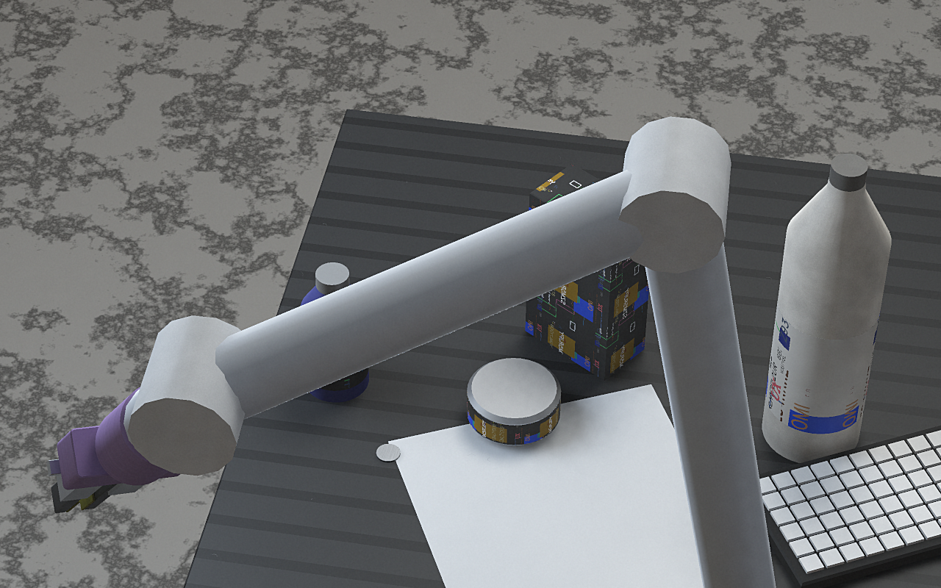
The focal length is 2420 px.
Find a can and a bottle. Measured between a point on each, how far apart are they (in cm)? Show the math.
Can: at (513, 401), depth ≈ 217.1 cm
Bottle: at (826, 318), depth ≈ 204.4 cm
Offset in the image plane ≈ 27.3 cm
Depth offset = 217.1 - 204.4 = 12.7 cm
Straight-line distance = √(offset in the image plane² + depth offset²) = √(27.3² + 12.7²) = 30.1 cm
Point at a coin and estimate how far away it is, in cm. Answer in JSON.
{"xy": [388, 453], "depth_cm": 216.8}
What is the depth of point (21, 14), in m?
4.175
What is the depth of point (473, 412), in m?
2.174
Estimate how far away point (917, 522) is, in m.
2.092
